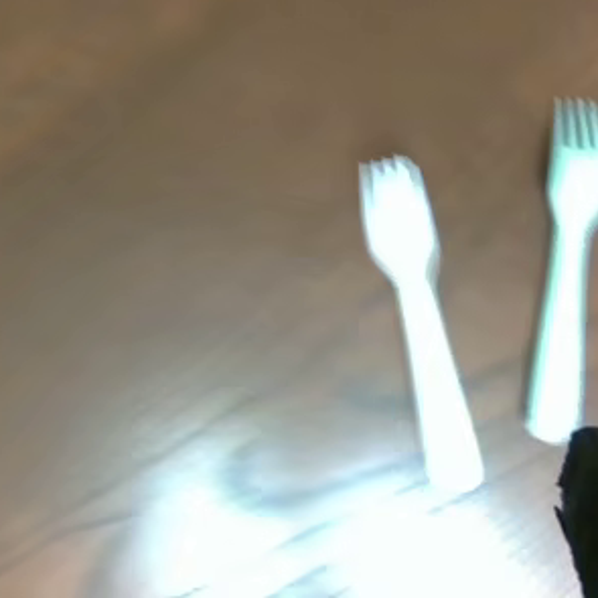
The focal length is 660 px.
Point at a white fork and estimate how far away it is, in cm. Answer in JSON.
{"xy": [394, 205], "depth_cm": 30.2}
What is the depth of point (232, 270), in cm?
30.6
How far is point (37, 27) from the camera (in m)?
0.295
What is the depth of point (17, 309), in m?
0.309
